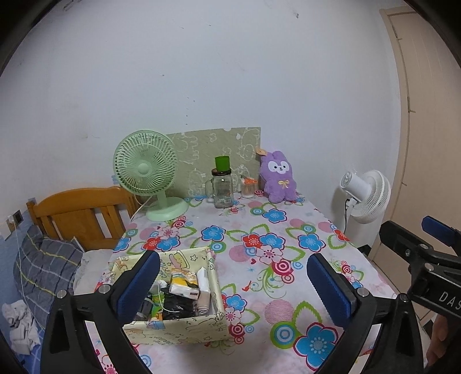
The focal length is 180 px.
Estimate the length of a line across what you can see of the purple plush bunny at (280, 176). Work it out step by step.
Physical span ~ 11.9 cm
Edge pixels: (264, 181), (292, 173)
Span in the image = sqrt((292 - 264)**2 + (181 - 173)**2) = 29 px
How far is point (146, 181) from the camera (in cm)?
49.2
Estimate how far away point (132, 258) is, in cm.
29.3
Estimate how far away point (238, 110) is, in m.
0.649
